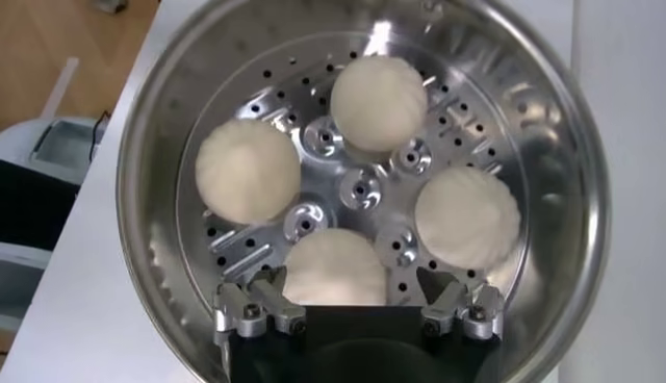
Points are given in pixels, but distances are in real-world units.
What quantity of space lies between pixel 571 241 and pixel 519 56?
0.428 ft

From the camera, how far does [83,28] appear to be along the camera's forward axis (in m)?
1.289

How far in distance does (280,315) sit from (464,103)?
23.5cm

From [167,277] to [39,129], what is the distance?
1.049 m

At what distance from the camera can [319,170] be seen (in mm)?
275

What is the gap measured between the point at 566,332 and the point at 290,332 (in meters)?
0.152

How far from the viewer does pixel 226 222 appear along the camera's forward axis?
10.21 inches

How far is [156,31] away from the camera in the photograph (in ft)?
1.510

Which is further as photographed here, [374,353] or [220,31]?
[220,31]

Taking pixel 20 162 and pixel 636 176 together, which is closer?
pixel 636 176

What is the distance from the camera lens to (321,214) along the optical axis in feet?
0.879

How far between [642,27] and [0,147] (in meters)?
1.371

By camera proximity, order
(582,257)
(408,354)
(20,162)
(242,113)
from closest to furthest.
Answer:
(408,354) → (582,257) → (242,113) → (20,162)

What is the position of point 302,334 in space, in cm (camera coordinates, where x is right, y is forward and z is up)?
(-1.5, 14.8, -6.0)

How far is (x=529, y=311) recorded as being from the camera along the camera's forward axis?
8.25 inches

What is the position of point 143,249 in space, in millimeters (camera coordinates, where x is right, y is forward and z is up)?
(-104, 184, -29)

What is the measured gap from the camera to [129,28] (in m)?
1.304

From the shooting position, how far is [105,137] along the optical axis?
417 millimetres

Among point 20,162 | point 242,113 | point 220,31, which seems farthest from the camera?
point 20,162

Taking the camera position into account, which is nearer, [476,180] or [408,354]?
[408,354]

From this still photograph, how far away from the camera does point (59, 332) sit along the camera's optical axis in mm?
364

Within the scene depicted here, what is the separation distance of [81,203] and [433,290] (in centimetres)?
40.7

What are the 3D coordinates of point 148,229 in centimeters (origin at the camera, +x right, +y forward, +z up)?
(-10.8, 19.7, -1.9)
